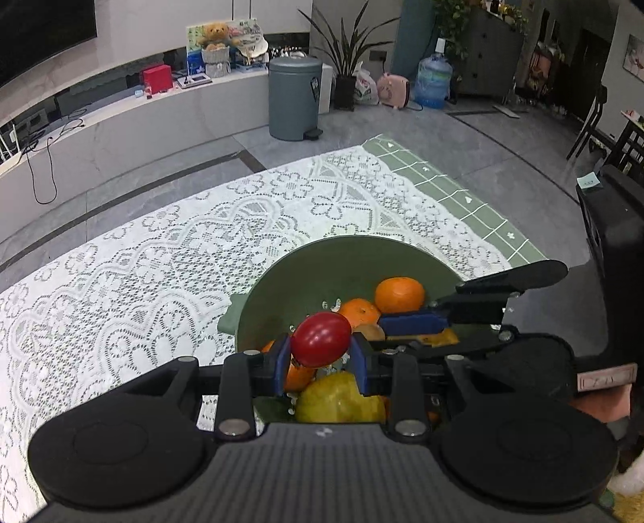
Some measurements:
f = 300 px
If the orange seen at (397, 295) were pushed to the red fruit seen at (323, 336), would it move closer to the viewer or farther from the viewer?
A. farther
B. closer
B
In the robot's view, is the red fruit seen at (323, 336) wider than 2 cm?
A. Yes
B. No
A
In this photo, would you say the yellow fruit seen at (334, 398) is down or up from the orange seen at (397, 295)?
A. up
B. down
B
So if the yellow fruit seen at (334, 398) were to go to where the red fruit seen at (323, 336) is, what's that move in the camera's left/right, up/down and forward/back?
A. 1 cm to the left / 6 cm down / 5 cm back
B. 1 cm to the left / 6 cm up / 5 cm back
B
